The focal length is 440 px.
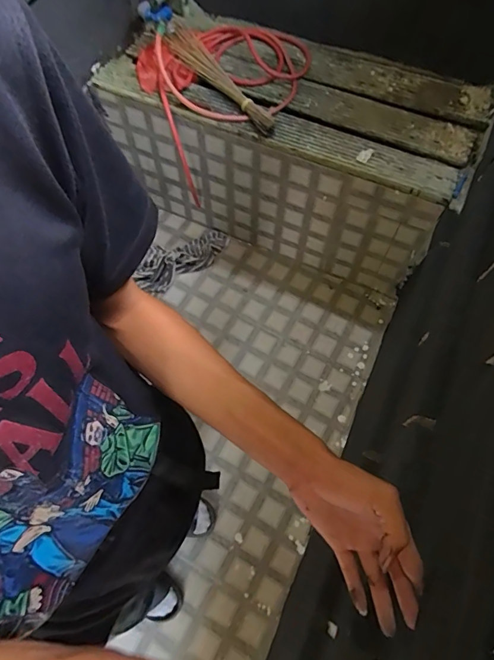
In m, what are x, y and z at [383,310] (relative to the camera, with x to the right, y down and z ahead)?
(0.525, -0.076, 1.670)

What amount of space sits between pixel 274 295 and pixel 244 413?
131.6 centimetres

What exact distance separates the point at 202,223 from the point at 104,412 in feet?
5.13

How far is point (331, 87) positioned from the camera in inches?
54.89

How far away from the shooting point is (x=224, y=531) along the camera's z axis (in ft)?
4.48

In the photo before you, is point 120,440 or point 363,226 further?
point 363,226

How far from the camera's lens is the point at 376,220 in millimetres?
1396

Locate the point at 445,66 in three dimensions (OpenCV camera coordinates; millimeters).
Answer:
(594, -788, 1305)

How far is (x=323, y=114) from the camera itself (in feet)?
4.51

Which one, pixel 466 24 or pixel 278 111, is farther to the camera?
pixel 278 111

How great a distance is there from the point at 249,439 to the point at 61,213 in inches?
10.27

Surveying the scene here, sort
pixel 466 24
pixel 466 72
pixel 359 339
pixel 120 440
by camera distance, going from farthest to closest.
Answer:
pixel 359 339, pixel 466 72, pixel 466 24, pixel 120 440

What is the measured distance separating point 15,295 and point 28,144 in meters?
0.07

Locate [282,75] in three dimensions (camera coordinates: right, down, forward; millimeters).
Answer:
(113, -814, 1392)

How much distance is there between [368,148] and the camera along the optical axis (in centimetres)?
129.2

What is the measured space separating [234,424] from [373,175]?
106.3 cm

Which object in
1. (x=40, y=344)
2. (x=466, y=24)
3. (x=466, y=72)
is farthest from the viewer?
(x=466, y=72)

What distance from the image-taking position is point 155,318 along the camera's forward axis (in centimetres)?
42.9

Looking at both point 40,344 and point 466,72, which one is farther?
point 466,72

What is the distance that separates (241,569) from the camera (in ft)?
4.35

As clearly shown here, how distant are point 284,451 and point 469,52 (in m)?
1.33

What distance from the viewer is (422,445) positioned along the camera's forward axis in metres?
0.65

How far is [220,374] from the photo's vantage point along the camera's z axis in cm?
42.3
